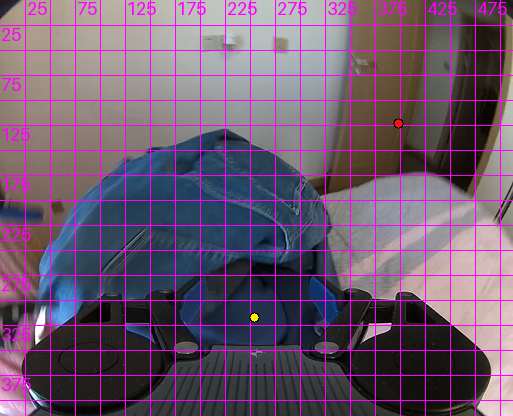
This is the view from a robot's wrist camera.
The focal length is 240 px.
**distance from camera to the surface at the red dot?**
123.3 cm

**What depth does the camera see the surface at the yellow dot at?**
22.0 cm

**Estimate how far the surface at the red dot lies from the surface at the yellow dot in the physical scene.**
156.4 cm

